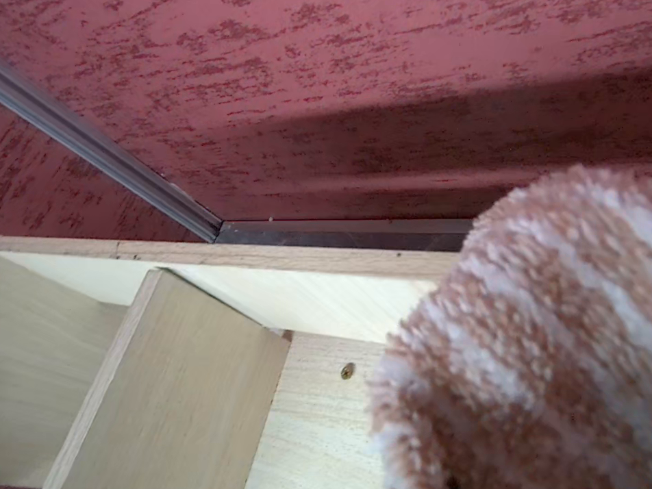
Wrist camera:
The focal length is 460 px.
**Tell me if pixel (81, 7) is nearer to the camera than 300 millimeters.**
Nope.

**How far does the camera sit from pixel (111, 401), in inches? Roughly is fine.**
About 10 inches.

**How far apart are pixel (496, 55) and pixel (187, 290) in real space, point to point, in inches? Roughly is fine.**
About 12 inches.

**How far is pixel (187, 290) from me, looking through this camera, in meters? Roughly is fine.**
About 0.27 meters.

